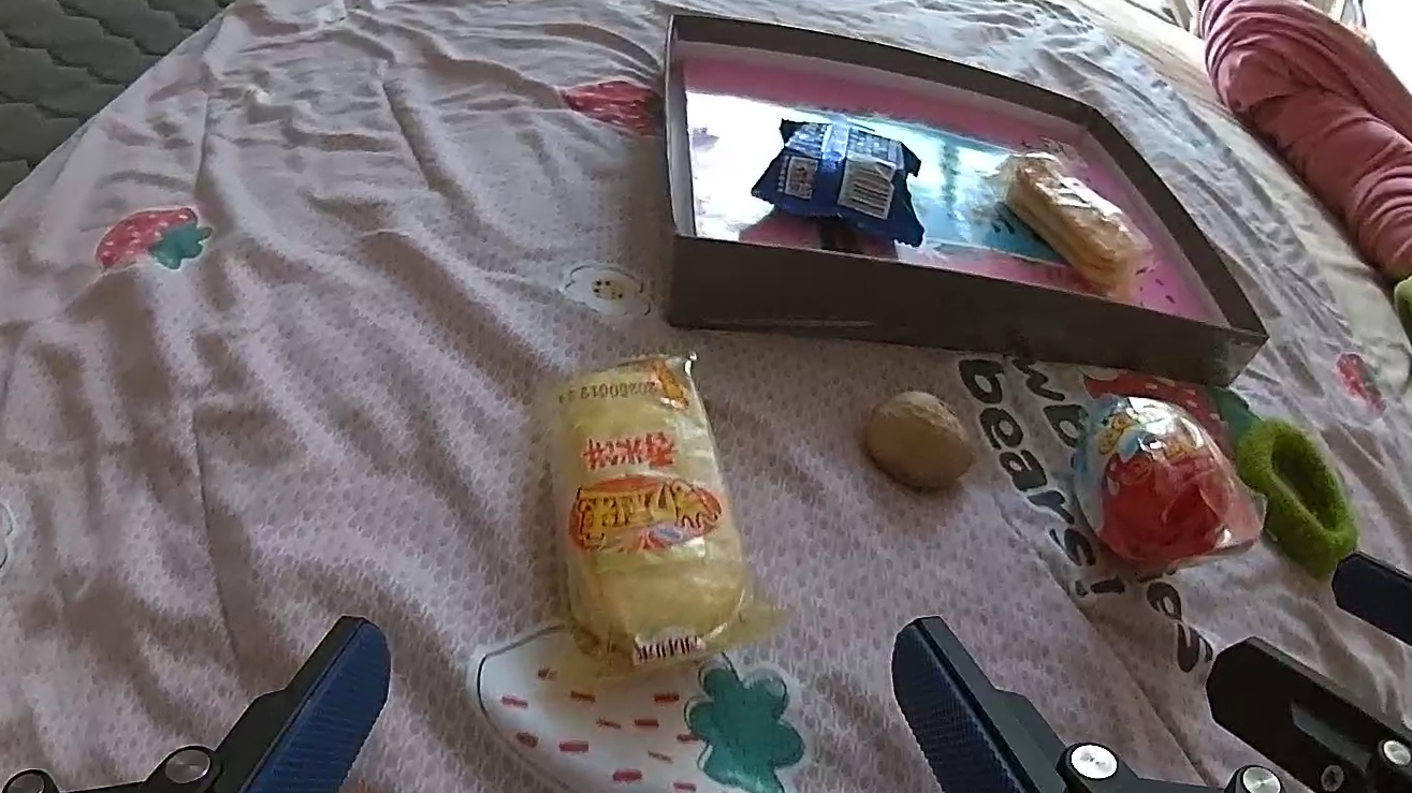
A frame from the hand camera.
- I'm curious how wide the yellow snack pack at (659, 583) is. [centimeters] Digits only.
= 4
